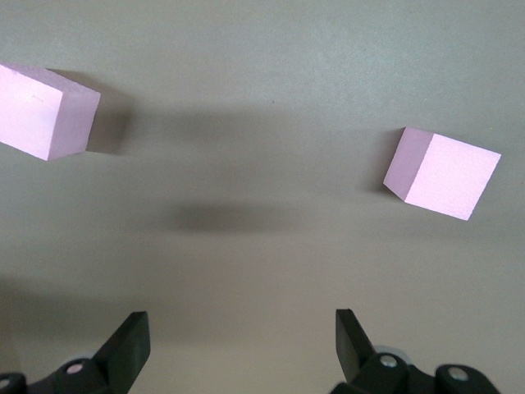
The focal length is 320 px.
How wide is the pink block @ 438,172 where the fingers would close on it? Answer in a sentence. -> The physical width of the pink block @ 438,172 comes out to 79mm.
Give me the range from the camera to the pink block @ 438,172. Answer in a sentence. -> The distance between the lens and the pink block @ 438,172 is 254mm.
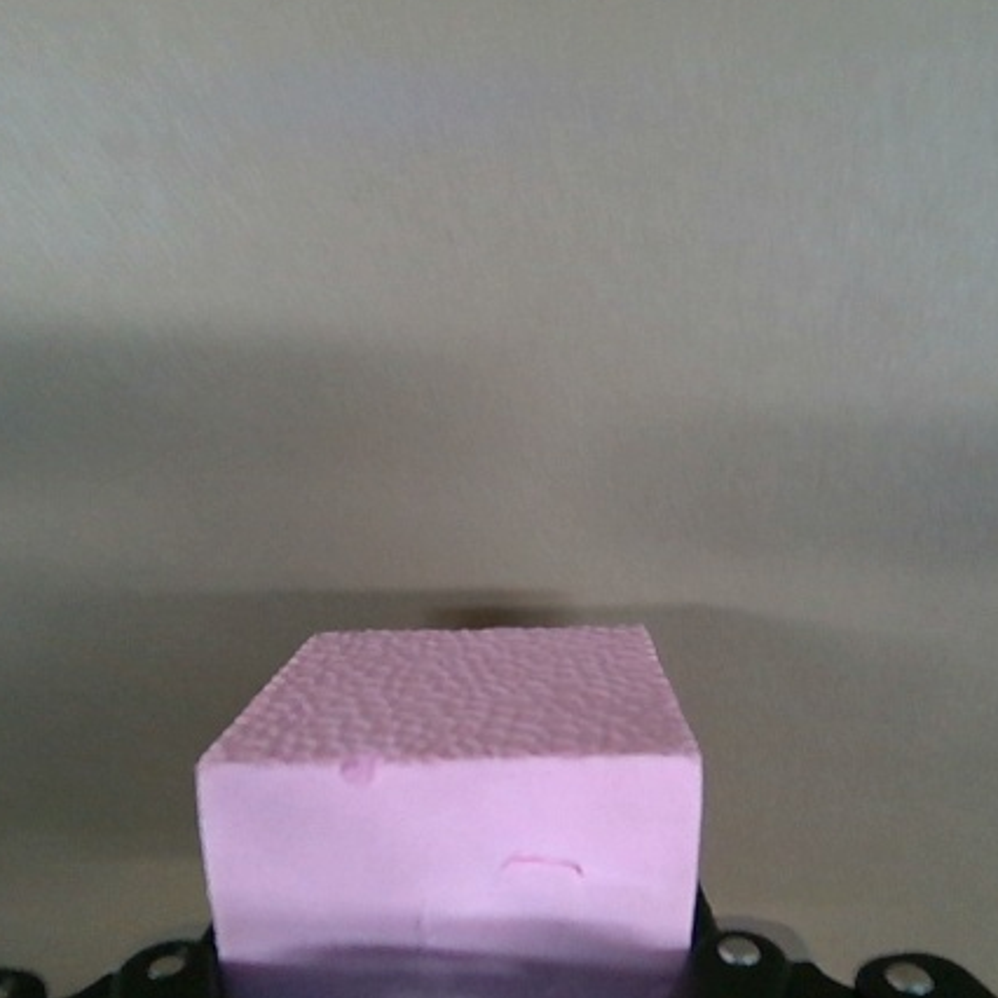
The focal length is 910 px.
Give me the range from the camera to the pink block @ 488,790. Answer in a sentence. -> The distance between the lens and the pink block @ 488,790 is 110mm.
